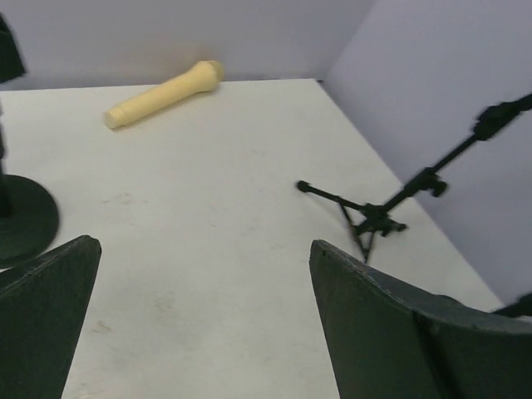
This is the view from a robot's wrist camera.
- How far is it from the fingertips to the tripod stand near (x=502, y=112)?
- The fingertips are 35 centimetres from the tripod stand near (x=502, y=112).
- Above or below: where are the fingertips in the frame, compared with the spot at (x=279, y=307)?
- The fingertips appear above the spot at (x=279, y=307) in the frame.
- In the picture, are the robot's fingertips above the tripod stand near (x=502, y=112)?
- No.
